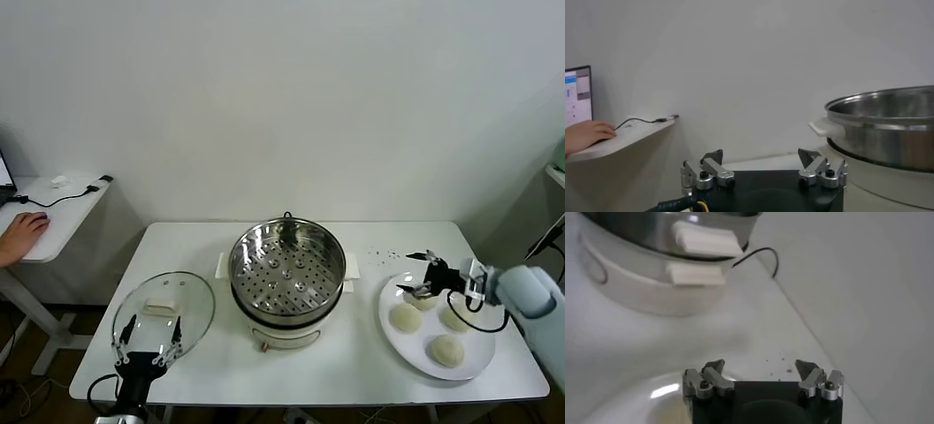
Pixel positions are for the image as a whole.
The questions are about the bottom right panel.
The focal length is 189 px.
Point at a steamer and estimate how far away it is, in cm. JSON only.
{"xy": [651, 264], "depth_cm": 26.3}
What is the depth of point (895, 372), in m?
0.384
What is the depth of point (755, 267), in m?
0.609
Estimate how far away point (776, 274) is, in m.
0.635
